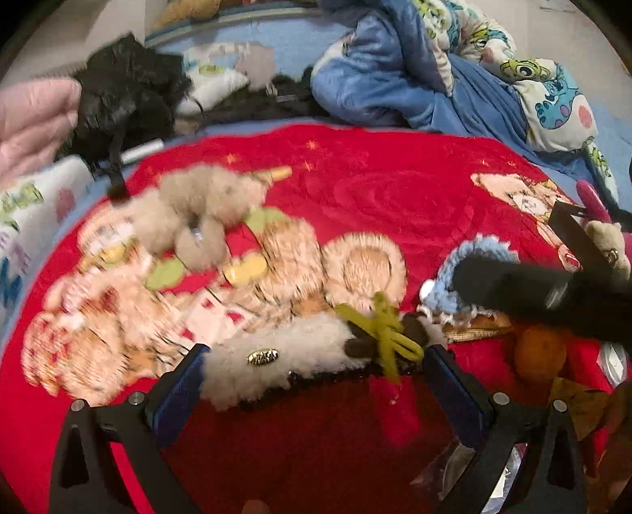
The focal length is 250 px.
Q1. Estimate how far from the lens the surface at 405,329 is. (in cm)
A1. About 10.4 centimetres

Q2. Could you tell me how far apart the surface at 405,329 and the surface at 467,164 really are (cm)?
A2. About 39.9 centimetres

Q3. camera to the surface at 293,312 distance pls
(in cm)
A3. About 14.4 centimetres

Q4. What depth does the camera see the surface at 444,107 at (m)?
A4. About 0.533 metres

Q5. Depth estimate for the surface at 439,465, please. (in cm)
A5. About 7.1 centimetres

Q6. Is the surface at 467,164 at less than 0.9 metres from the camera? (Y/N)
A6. Y

